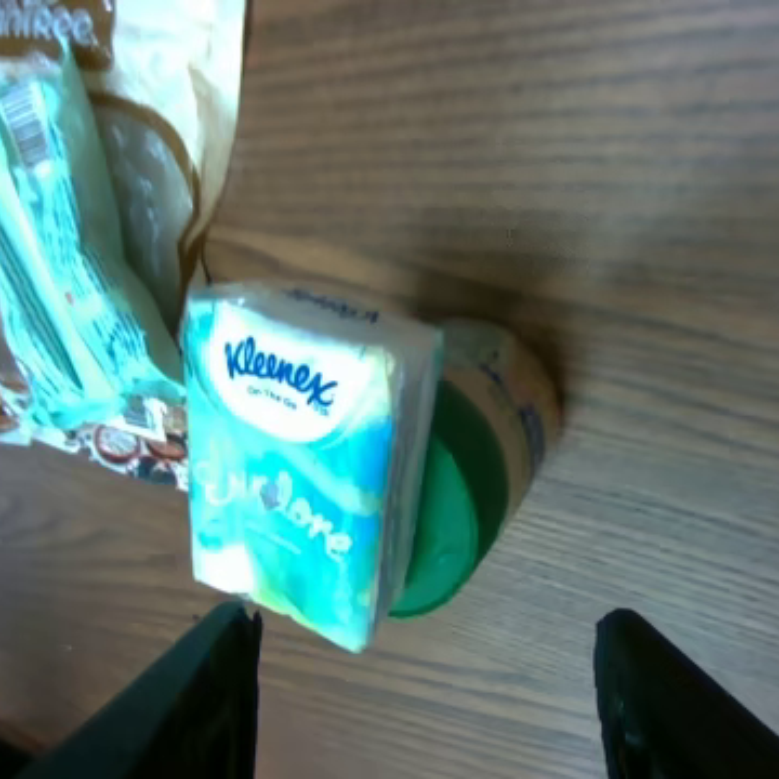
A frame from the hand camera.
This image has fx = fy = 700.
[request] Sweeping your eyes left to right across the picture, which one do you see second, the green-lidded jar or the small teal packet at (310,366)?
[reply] the green-lidded jar
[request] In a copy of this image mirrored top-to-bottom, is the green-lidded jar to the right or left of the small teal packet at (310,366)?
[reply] right
